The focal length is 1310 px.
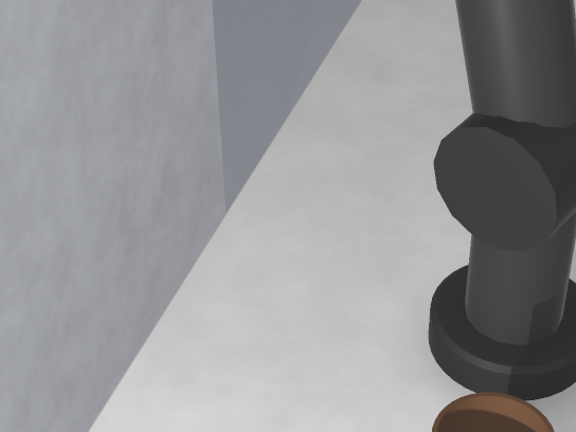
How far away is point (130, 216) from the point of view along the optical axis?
5.298ft

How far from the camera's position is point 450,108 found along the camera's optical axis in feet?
3.919

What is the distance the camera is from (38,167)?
136.0 cm

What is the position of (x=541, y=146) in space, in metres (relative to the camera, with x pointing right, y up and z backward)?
(0.154, 0.042, -0.792)

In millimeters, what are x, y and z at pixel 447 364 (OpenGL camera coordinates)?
(114, -107, -933)

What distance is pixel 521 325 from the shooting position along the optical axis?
0.905 metres

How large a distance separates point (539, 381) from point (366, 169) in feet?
0.953

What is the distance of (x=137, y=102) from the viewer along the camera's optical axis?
1558mm

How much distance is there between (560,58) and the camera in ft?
2.575

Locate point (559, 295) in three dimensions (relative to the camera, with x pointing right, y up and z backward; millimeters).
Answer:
(188, -55, -902)

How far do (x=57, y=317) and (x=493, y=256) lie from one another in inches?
28.72

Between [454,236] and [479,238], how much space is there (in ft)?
0.675

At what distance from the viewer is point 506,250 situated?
865mm

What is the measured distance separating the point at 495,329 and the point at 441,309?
48 millimetres

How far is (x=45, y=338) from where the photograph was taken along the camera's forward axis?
4.797ft

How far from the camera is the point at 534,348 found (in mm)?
915
